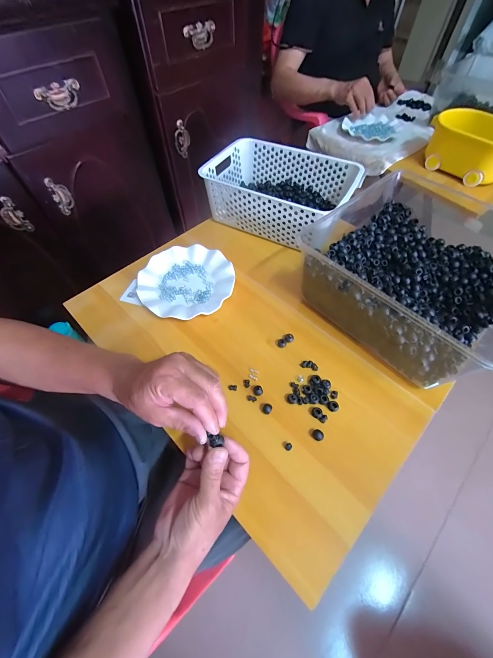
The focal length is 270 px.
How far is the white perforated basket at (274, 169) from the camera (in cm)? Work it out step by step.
Opposite edges: (198, 169), (341, 205)
Actual span ≈ 33.8 cm
Span in pixels = sqrt((341 - 198)^2 + (205 - 169)^2) = 147 px
Distance from the camera = focal length * actual span / span in pixels = 270 * 33.8 / 147 = 62.1 cm
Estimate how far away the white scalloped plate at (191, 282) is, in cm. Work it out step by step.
Opposite edges: (136, 282), (234, 282)
Actual span ≈ 19.3 cm
Span in pixels = 234 - 136 = 98 px
Distance from the camera = focal length * actual span / span in pixels = 270 * 19.3 / 98 = 53.2 cm
